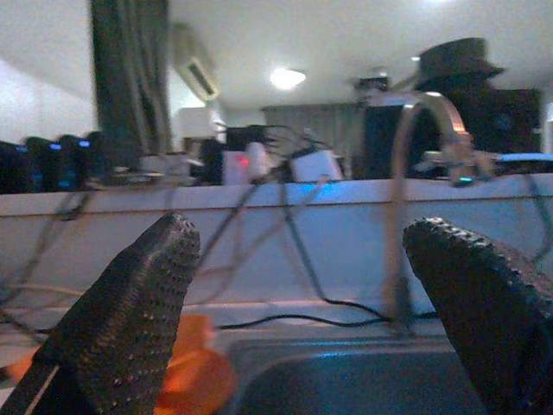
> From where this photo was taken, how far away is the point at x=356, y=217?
22.2 in
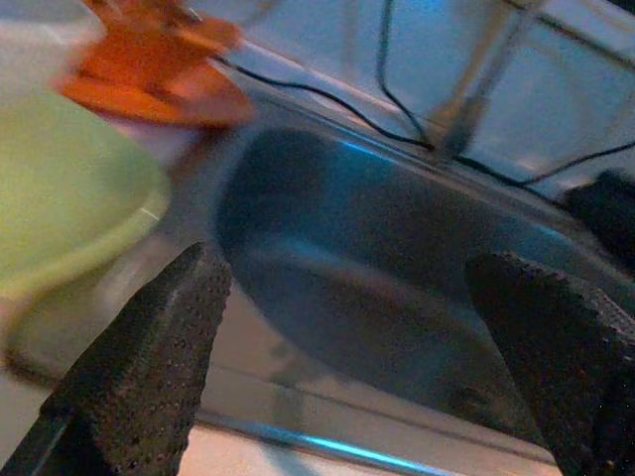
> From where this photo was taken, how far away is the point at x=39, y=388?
4.5 in
